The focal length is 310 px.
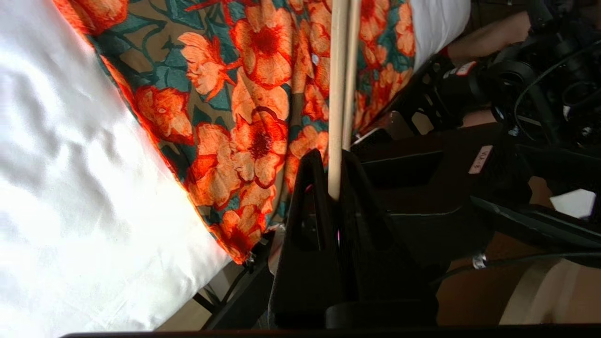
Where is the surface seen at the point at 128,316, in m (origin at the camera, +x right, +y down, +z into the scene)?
(-0.182, 0.153, 0.323)

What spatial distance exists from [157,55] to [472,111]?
561 mm

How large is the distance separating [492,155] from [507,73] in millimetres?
300

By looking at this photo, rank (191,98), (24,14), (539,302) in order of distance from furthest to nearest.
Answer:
(539,302)
(191,98)
(24,14)

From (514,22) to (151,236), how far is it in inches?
61.11

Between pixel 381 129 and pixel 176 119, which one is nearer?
pixel 176 119

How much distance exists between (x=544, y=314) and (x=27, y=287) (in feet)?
3.763

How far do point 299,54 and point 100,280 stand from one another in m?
0.349

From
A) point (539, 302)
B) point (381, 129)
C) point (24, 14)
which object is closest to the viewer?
point (24, 14)

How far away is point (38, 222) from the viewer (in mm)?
261

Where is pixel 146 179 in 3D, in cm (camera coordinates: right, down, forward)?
(-15.6, 0.7, 31.2)

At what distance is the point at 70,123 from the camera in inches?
10.51

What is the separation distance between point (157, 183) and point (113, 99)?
9.1cm

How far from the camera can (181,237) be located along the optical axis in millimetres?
344

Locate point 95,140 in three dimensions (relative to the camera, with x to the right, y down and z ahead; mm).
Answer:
(-189, -30, 281)

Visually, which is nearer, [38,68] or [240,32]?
[38,68]

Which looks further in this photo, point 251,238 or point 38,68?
point 251,238

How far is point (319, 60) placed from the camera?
43.0 centimetres

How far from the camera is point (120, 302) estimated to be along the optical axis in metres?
0.313

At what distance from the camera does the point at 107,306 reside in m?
0.305

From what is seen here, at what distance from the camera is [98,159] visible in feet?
0.931

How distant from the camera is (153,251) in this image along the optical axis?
1.070 feet

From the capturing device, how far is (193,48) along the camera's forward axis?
32.6 centimetres
